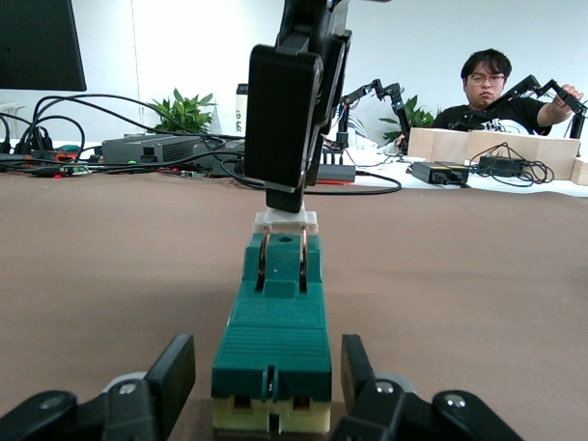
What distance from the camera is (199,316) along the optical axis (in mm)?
220

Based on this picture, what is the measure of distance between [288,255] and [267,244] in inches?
0.53

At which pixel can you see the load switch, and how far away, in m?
[273,337], 0.149 m

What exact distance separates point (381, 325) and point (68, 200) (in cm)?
43.5

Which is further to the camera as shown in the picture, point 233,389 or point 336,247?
point 336,247

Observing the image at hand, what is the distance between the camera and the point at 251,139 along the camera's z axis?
182 millimetres

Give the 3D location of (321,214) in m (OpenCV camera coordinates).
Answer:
(0.033, -0.007, 0.451)

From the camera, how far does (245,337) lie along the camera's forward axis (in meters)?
0.149

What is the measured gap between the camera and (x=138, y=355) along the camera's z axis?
183 mm

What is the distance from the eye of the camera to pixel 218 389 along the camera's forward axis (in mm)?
133

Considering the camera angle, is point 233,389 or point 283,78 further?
point 283,78

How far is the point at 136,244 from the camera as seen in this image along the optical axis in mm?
331

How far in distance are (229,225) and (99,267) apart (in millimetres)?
143

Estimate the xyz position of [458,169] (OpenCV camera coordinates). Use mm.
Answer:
(327, -102, 740)

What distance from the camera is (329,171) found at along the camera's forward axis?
0.674 metres

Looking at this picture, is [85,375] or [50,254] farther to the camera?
[50,254]

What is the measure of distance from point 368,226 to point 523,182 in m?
0.544

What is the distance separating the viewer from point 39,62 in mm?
741
